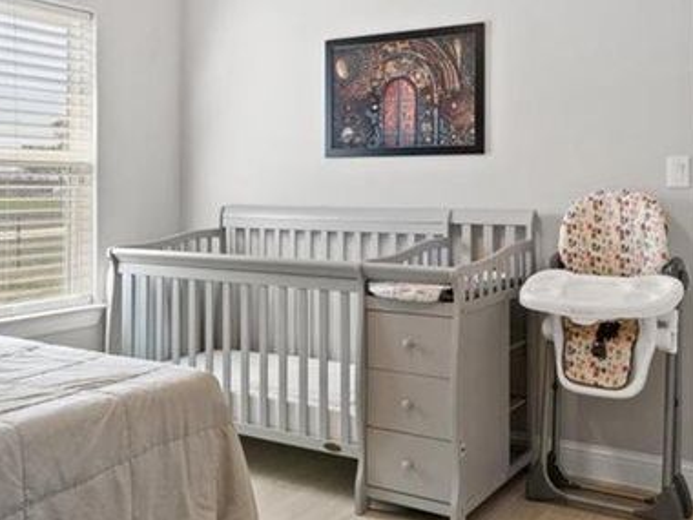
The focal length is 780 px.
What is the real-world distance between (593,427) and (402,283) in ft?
3.57

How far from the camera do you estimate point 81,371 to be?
7.53 ft

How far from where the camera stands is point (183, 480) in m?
2.19

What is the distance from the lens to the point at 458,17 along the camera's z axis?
341cm

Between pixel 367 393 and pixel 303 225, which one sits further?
pixel 303 225

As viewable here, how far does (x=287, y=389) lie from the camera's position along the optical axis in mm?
3133

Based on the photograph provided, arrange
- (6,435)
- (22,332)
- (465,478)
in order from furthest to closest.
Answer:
(22,332)
(465,478)
(6,435)

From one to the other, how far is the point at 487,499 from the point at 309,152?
1.82 metres

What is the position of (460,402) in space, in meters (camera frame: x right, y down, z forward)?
(0.39, 0.48, 2.72)

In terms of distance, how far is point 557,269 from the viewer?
121 inches

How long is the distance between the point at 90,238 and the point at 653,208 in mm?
2592

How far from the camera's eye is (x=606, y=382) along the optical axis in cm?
278

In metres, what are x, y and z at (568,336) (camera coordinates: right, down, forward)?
(0.80, 0.27, 2.89)

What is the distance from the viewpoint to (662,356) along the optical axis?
2.99 metres

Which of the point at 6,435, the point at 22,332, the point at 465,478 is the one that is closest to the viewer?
the point at 6,435

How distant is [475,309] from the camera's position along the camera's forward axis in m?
2.80

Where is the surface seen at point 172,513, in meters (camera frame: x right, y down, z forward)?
(-0.48, 0.69, 2.15)

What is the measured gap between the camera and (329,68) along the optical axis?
12.4ft

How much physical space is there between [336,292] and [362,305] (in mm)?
281

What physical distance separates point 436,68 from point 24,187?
1.97 metres

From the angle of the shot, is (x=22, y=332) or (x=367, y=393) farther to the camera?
(x=22, y=332)

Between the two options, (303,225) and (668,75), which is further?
(303,225)

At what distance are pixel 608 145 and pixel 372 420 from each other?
1.42 m
